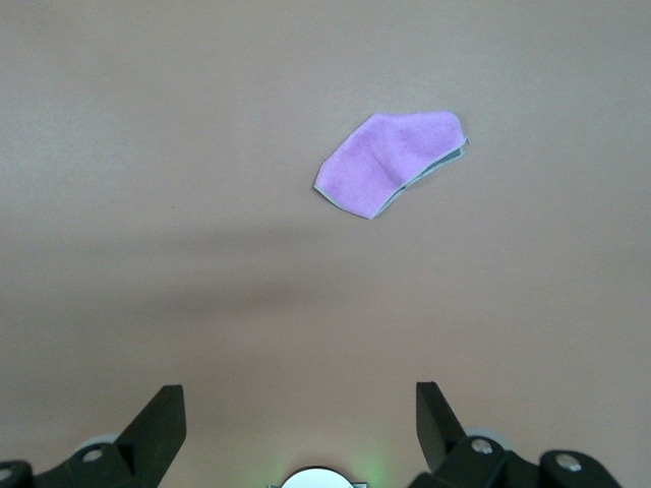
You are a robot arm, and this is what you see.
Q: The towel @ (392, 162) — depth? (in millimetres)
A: The camera sees the towel @ (392, 162) at a depth of 600 mm.
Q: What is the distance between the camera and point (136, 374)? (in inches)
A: The estimated depth of point (136, 374) from the camera is 27 in.
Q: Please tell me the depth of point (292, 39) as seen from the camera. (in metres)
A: The camera sees point (292, 39) at a depth of 0.58 m.
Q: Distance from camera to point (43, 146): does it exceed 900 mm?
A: No
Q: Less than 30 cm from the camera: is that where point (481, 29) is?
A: No
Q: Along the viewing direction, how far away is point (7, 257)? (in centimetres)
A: Along the camera's viewing axis, point (7, 257) is 64 cm out.
